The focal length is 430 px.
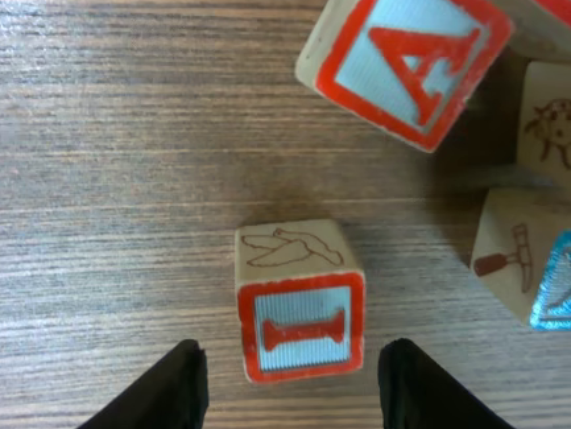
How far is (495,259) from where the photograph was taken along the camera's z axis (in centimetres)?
12.1

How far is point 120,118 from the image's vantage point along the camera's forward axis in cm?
10.7

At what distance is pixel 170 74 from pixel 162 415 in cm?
7.5

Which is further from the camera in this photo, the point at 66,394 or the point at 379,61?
the point at 66,394

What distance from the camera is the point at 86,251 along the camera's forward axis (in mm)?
120

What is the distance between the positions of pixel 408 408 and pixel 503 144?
0.080 meters

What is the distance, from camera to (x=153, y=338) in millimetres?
134

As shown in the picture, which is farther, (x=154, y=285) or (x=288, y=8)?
(x=154, y=285)

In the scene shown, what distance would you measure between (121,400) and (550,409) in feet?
0.565

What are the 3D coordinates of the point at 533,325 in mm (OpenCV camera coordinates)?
(64, 29, 108)

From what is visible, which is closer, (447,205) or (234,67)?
(234,67)

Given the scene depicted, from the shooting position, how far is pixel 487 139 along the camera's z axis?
0.119 m

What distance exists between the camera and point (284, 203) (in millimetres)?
121

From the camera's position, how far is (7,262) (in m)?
0.119

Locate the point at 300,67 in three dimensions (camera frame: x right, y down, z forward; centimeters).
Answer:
(0.3, -3.4, 9.9)

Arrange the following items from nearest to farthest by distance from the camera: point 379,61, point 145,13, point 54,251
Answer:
point 379,61, point 145,13, point 54,251

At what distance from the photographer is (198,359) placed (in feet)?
0.295

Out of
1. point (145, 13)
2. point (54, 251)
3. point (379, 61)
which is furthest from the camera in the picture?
point (54, 251)

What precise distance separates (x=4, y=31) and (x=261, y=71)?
58 millimetres

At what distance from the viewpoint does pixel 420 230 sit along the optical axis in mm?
128

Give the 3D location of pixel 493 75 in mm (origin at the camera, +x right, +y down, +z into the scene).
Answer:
(56, -37, 112)

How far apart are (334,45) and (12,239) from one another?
9.9cm

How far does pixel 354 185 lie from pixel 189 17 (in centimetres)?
6.0
